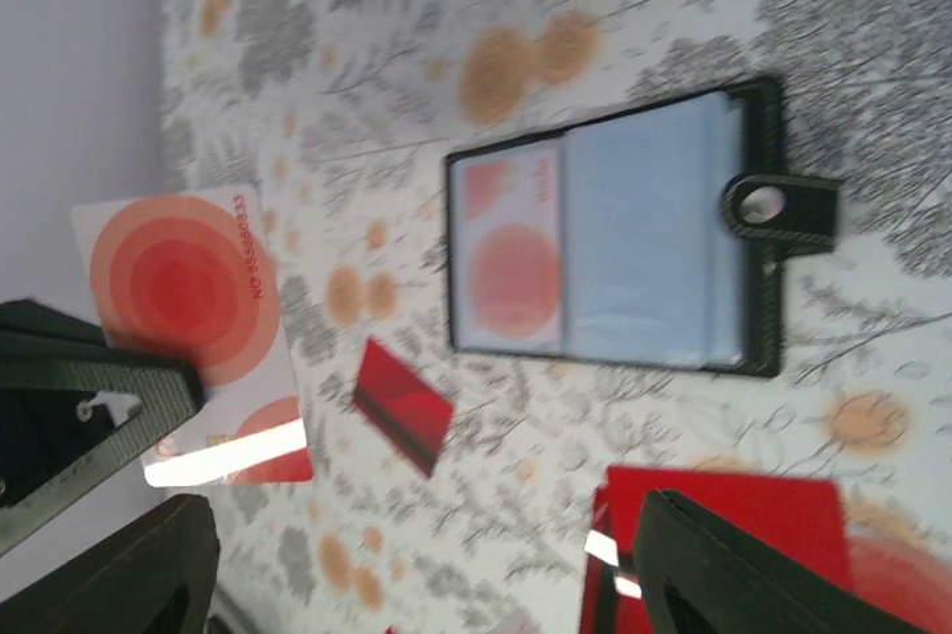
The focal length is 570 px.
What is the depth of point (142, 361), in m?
0.155
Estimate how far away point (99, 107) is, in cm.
60.3
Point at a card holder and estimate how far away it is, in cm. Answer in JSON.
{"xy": [630, 218], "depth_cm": 22.1}
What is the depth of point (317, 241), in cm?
40.5
